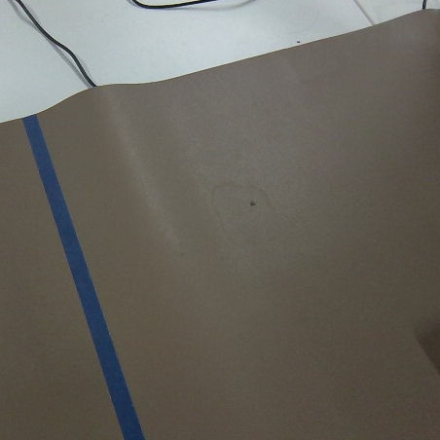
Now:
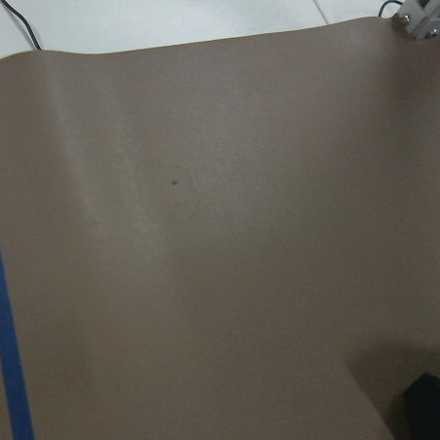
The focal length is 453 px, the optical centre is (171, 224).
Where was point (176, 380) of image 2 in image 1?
[283, 404]
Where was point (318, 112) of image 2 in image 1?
[385, 114]
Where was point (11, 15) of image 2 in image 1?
[56, 48]
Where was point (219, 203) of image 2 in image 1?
[299, 220]
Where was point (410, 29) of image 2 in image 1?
out of view
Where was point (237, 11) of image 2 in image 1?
[275, 17]
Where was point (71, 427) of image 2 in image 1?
out of view
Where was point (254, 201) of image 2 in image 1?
[334, 213]
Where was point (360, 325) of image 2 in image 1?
out of view
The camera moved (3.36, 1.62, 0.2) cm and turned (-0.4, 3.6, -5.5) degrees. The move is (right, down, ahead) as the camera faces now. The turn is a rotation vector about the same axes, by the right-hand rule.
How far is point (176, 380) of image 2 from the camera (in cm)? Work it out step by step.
Same point in image 1: (283, 404)
Lens distortion: small
Without the rotation = (283, 404) rotated by (0.4, -3.6, 5.5) degrees = (236, 407)
Shift in x = 236 - 176 = 60 px
Pixels from centre = 236 - 171 = 65 px
Depth = (focal length * move right - pixels from centre * move ahead) / shift = (453 * 3.36 - 65 * 0.2) / 60 = (1522.08 - 13) / 60 = 1509.08 / 60 = 25.2 cm
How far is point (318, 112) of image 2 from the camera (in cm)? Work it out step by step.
Same point in image 1: (385, 114)
Lens distortion: small
Without the rotation = (385, 114) rotated by (0.4, -3.6, 5.5) degrees = (361, 133)
Shift in x = 361 - 318 = 43 px
Pixels from centre = 361 - 171 = 190 px
Depth = (focal length * move right - pixels from centre * move ahead) / shift = (453 * 3.36 - 190 * 0.2) / 43 = (1522.08 - 38) / 43 = 1484.08 / 43 = 34.5 cm
